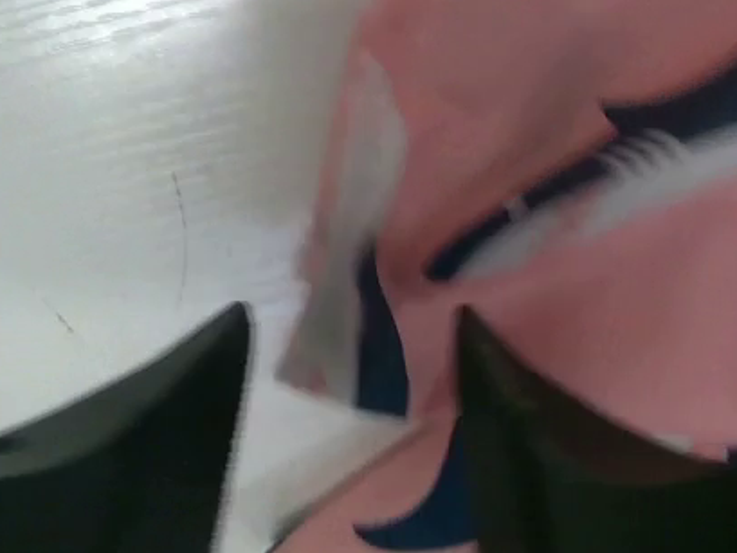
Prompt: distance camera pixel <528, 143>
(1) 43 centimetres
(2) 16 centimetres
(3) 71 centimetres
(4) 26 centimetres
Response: 2

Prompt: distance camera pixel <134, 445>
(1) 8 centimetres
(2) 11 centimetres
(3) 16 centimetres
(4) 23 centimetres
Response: 1

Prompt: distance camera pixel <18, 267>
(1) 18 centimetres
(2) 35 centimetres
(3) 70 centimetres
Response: 1

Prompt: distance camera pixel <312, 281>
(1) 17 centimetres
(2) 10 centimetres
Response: 1

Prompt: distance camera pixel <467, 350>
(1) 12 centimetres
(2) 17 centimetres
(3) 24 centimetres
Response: 1

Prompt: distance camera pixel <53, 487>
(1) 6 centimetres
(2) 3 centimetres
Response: 1

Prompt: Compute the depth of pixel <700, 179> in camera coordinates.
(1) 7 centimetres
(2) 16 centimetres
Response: 2

